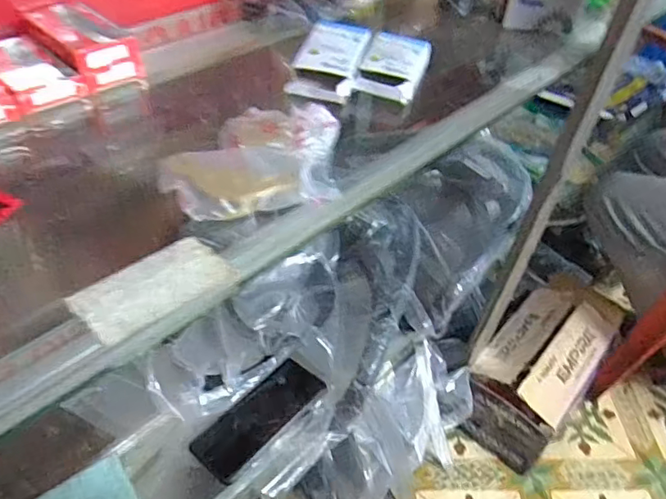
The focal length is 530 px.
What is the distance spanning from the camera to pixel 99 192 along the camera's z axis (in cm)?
77.4

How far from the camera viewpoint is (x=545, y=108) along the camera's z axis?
45.72 inches

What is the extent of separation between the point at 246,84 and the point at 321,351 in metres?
0.53

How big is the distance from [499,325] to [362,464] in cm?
40.0

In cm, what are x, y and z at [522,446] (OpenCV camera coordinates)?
(37.1, 38.6, 101.5)

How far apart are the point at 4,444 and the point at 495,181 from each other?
0.88 meters

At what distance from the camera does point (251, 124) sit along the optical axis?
43.2cm

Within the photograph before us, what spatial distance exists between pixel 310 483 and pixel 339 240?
17.89 inches

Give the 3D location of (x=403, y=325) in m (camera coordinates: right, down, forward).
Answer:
(0.102, 0.110, 0.755)

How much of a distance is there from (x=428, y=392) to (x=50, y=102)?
805 mm

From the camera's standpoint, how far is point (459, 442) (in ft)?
3.63

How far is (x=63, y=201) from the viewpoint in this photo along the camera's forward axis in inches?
29.82

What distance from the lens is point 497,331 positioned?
42.40 inches

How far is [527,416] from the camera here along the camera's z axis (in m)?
0.95

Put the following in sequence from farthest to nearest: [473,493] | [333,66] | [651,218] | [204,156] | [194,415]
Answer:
[473,493] > [651,218] > [194,415] > [333,66] > [204,156]

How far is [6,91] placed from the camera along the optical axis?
0.43 meters

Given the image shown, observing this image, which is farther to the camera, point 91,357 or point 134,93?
point 134,93

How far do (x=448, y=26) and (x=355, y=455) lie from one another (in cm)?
72.8

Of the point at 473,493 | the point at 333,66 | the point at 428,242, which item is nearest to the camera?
the point at 333,66

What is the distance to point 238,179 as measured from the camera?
0.39 metres

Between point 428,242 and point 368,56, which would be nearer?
point 368,56

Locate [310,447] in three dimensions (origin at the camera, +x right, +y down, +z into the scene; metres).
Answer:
(-0.028, 0.243, 0.644)

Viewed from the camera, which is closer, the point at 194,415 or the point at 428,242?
the point at 194,415
